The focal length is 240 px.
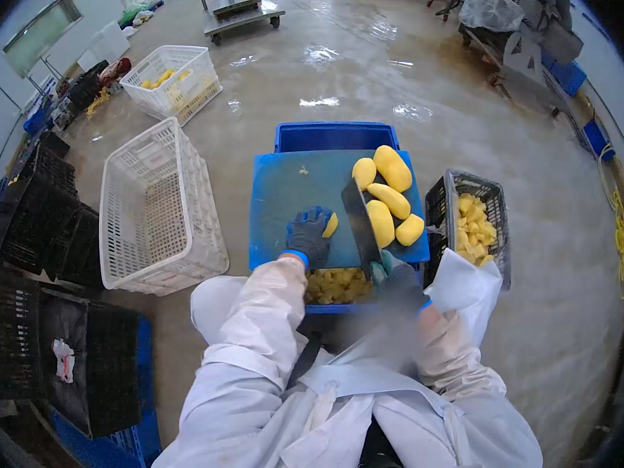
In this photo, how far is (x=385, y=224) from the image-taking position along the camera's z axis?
54.8cm

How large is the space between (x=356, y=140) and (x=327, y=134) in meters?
0.09

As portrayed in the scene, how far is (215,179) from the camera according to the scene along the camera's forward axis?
1.02 meters

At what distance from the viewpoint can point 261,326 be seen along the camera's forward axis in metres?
0.30

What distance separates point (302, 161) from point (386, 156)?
0.23 meters

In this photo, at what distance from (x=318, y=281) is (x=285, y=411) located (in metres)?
0.53

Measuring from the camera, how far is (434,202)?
84.5 cm

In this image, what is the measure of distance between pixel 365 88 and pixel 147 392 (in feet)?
5.91

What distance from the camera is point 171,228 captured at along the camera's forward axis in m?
0.92

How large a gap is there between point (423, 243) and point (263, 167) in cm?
47.4

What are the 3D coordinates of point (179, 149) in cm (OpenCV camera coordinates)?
(-43.8, -28.5, 67.5)

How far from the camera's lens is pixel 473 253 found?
74.2 cm

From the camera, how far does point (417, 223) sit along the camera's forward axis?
22.14 inches

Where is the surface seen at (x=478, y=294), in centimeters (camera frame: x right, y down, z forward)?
(32.8, 11.5, 37.6)

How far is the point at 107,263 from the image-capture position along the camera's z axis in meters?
0.58

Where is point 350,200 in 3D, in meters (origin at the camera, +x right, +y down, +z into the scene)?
(0.083, -0.071, 0.503)

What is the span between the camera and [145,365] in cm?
67.7

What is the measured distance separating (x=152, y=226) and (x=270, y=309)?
892 millimetres
